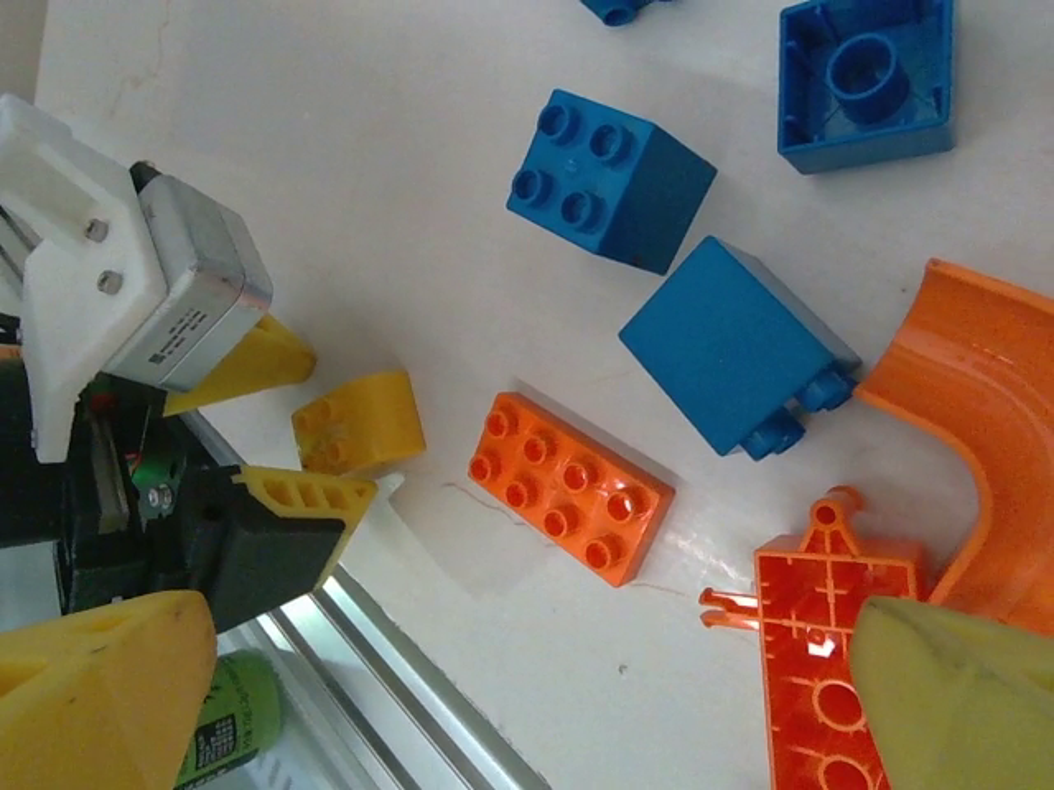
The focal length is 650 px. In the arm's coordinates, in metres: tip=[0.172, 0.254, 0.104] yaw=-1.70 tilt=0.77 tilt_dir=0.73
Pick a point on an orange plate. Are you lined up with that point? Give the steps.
Orange plate: pixel (565, 484)
Spot straight below the gripper: (743, 526)
Error right in the image ≈ -0.047 m
Error up in the image ≈ 0.008 m
Image right, in the arm's axes = (cos(yaw), sin(yaw)) = (cos(-1.70), sin(-1.70)) = (-0.129, -0.992)
Image up, in the arm's axes = (-sin(yaw), cos(yaw)) = (0.992, -0.129)
Move = error right · image right + error up · image up = -0.047 · (-0.129, -0.992) + 0.008 · (0.992, -0.129) = (0.014, 0.046) m
New position = tip + move = (0.172, 0.254) + (0.014, 0.046) = (0.186, 0.300) m
Distance to move = √(0.014² + 0.046²) = 0.048 m
Lined up (within 0.02 m)? 0.048 ≥ 0.02, so no
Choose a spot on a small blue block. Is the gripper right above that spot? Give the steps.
Small blue block: pixel (730, 344)
Spot straight below the gripper: (743, 526)
Error right in the image ≈ 0.007 m, after correcting for the viewing angle (in raw pixels, the point is left of the landing spot)
Error up in the image ≈ 0.045 m
Image right, in the arm's axes = (cos(yaw), sin(yaw)) = (cos(-1.70), sin(-1.70)) = (-0.129, -0.992)
Image up, in the arm's axes = (-sin(yaw), cos(yaw)) = (0.992, -0.129)
Move = error right · image right + error up · image up = 0.007 · (-0.129, -0.992) + 0.045 · (0.992, -0.129) = (0.044, -0.013) m
New position = tip + move = (0.172, 0.254) + (0.044, -0.013) = (0.216, 0.241) m
Distance to move = √(0.044² + (-0.013)²) = 0.046 m
Lined up (within 0.02 m)? 0.046 ≥ 0.02, so no
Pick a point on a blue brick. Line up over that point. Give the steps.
Blue brick: pixel (605, 180)
Spot straight below the gripper: (743, 526)
Error right in the image ≈ -0.020 m
Error up in the image ≈ 0.084 m
Image right, in the arm's axes = (cos(yaw), sin(yaw)) = (cos(-1.70), sin(-1.70)) = (-0.129, -0.992)
Image up, in the arm's axes = (-sin(yaw), cos(yaw)) = (0.992, -0.129)
Move = error right · image right + error up · image up = -0.020 · (-0.129, -0.992) + 0.084 · (0.992, -0.129) = (0.086, 0.009) m
New position = tip + move = (0.172, 0.254) + (0.086, 0.009) = (0.258, 0.263) m
Distance to move = √(0.086² + 0.009²) = 0.086 m
Lined up already (within 0.02 m)? 0.086 ≥ 0.02, so no
